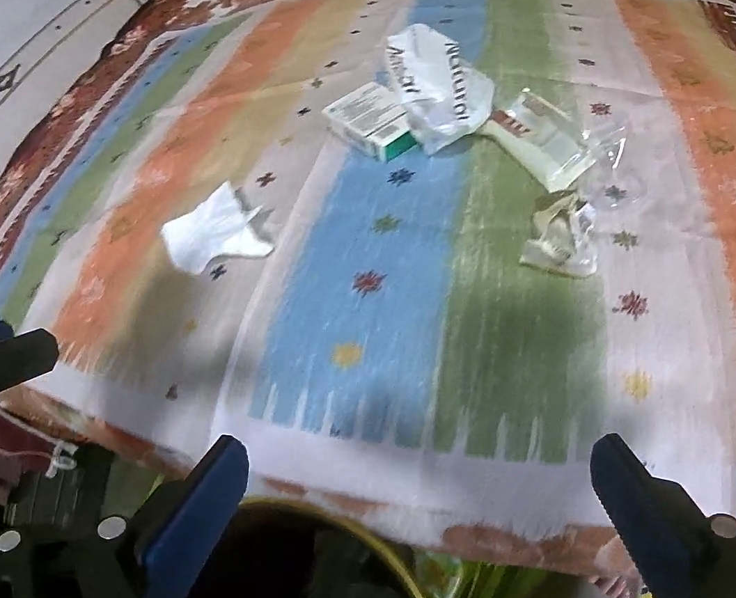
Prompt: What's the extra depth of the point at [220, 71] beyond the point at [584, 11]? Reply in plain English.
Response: The point at [220, 71] is 4.8 inches farther back.

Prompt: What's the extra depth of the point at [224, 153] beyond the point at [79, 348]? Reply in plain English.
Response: The point at [224, 153] is 3.9 inches farther back.

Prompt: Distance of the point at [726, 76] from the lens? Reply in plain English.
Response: Looks like 14.3 inches.

